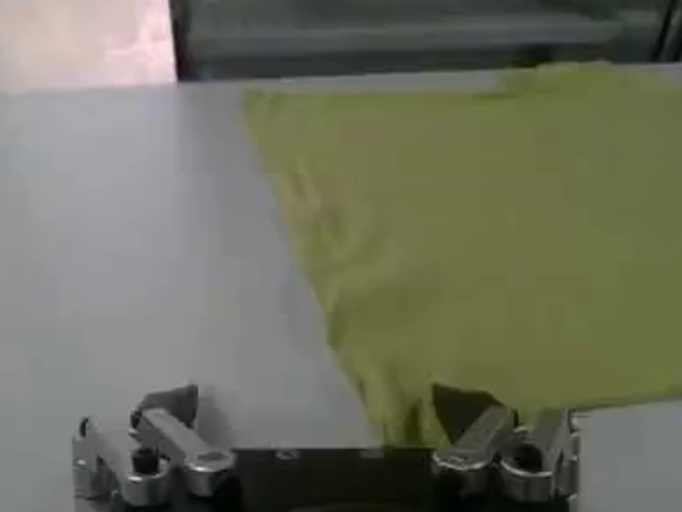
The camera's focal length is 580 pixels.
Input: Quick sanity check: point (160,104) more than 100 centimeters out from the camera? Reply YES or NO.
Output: NO
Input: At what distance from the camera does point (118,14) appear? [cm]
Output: Roughly 151.4 centimeters from the viewpoint.
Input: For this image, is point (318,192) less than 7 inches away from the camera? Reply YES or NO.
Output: NO
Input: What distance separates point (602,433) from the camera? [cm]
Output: It's roughly 23.2 centimeters from the lens.
